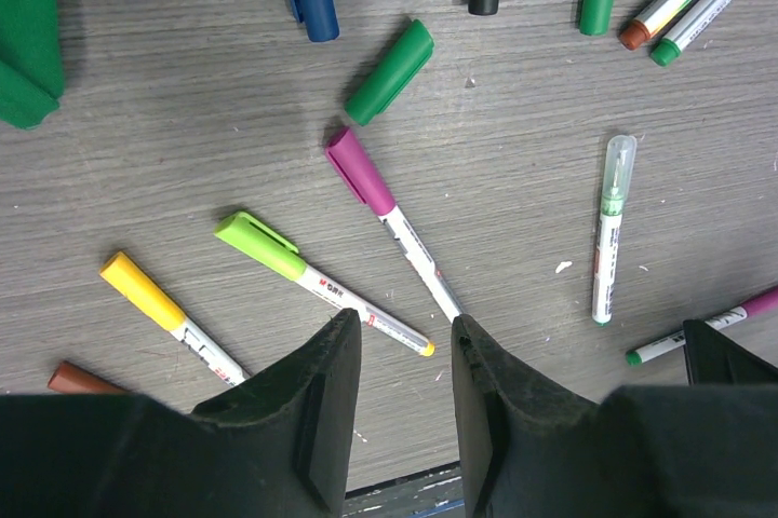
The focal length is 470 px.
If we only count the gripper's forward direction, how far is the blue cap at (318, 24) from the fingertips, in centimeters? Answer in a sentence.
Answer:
The approach depth from the fingertips to the blue cap at (318, 24) is about 7.7 cm.
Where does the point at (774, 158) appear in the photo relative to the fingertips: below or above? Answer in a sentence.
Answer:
In the photo, the point at (774, 158) is above the fingertips.
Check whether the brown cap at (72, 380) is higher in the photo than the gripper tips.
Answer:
No.
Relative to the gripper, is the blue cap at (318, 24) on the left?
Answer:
yes
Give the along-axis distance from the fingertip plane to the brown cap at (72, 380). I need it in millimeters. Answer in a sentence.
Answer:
The fingertips would draw level with the brown cap at (72, 380) after a forward move of 13 mm.
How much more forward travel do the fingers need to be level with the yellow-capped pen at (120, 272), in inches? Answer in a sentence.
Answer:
Looking down the gripper's axis, the fingertips are behind the yellow-capped pen at (120, 272) by 1.4 in.
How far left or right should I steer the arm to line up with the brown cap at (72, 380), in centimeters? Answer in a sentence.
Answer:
The horizontal offset in the image from the tool tip to the brown cap at (72, 380) is 15.4 cm to the left.
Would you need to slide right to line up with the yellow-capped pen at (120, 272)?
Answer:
no
